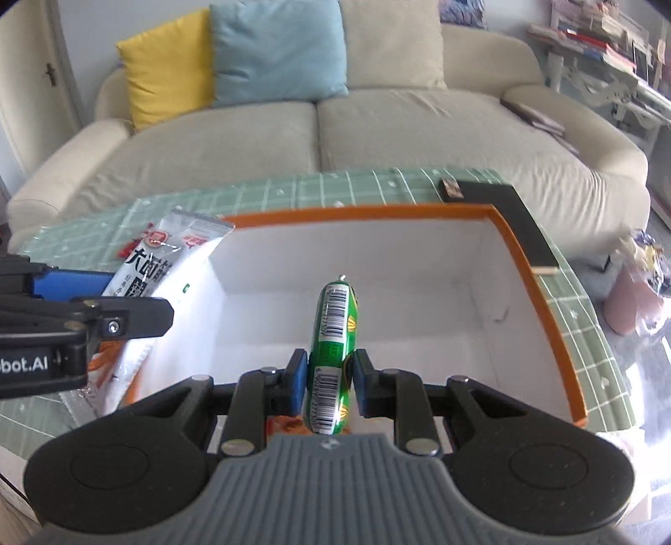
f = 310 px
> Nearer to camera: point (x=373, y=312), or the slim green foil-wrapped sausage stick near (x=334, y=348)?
The slim green foil-wrapped sausage stick near (x=334, y=348).
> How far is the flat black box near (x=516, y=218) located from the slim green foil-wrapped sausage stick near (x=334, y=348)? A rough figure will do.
417mm.
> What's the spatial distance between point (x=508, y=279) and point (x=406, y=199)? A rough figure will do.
261mm.
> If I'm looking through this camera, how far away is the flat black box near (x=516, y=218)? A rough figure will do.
415mm.
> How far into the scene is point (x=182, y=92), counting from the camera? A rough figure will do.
854mm.
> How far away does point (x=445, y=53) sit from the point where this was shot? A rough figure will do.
883mm.
